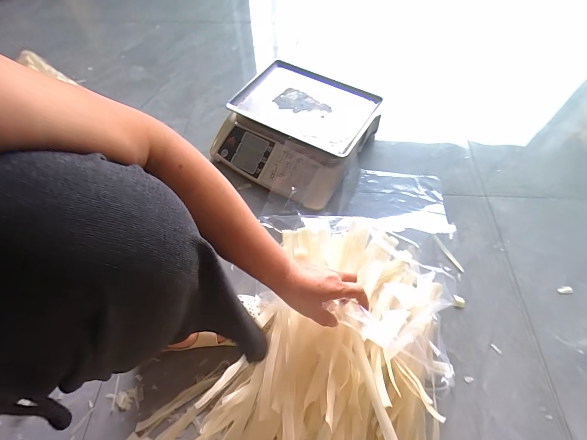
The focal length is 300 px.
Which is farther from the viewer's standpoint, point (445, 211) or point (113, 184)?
point (445, 211)

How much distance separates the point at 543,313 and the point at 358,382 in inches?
16.67

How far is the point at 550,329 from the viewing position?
580 mm

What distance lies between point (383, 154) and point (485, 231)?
0.314m

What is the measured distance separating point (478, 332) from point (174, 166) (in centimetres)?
61.2

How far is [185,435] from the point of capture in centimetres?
49.7

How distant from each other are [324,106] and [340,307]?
524mm

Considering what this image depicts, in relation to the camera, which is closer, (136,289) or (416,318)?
(136,289)

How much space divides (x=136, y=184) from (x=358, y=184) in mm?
624

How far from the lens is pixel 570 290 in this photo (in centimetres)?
61.8

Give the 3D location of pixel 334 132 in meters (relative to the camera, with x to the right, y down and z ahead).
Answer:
(0.097, -0.208, 0.711)

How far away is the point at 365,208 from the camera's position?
72.7 cm

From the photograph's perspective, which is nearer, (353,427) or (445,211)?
(353,427)

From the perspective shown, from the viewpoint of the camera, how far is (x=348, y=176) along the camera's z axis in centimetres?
76.4

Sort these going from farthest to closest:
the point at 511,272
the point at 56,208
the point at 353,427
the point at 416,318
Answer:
the point at 511,272, the point at 416,318, the point at 353,427, the point at 56,208

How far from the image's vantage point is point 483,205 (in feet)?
2.387

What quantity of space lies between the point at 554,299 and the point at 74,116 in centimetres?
82.7

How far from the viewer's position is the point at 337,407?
16.82 inches

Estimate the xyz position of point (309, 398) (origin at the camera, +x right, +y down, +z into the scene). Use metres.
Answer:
(0.022, 0.239, 0.402)

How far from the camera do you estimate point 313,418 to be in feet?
1.375

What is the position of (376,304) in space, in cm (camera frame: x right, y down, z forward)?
(14.0, 14.3, 50.8)

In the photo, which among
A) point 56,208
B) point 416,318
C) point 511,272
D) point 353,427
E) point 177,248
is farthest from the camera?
point 511,272

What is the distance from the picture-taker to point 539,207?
725 mm
